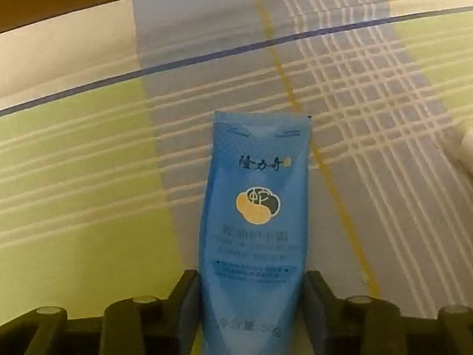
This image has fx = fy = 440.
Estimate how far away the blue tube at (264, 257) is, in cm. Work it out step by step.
Physical size ≈ 3.9 cm
Opposite edges: (198, 255), (306, 259)
Apparent size = √((306 - 198)² + (259 - 255)²) = 108 px
Distance from the camera = focal length × physical size / apparent size = 440 × 3.9 / 108 = 15.9 cm
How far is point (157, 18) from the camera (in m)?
0.238
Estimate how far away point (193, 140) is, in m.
0.204
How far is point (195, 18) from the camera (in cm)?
23.8
